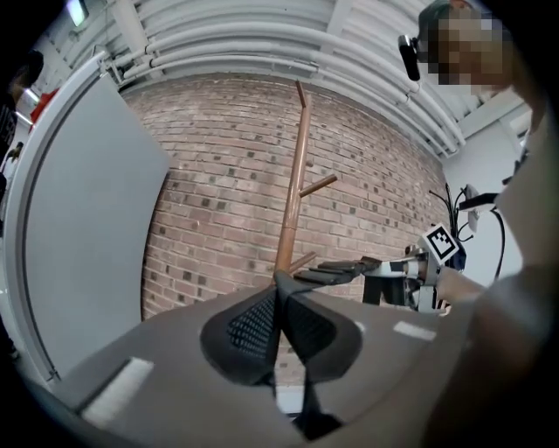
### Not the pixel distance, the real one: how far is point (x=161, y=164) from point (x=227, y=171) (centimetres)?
31.2 cm

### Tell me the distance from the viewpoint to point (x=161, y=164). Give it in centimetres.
44.0 cm

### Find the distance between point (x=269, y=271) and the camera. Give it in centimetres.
55.7 cm

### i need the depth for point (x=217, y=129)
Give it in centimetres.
62.4 cm

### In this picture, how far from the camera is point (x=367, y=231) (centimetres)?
63.5 cm

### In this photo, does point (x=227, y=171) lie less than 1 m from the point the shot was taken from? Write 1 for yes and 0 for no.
1

